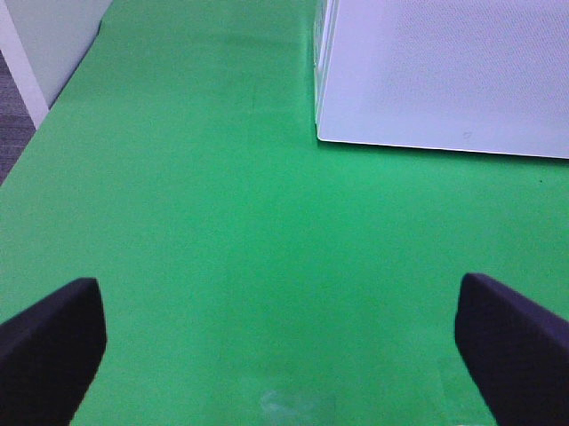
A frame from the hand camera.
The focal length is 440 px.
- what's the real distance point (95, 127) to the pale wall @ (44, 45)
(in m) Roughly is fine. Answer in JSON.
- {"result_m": 0.13}
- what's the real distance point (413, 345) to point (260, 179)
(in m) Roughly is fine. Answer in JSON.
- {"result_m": 0.24}
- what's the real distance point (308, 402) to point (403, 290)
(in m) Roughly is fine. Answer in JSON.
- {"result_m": 0.14}
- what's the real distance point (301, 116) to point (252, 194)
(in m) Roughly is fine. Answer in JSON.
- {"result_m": 0.15}
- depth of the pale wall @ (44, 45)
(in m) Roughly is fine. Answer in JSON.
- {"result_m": 0.57}
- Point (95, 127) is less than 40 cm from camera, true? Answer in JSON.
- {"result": false}
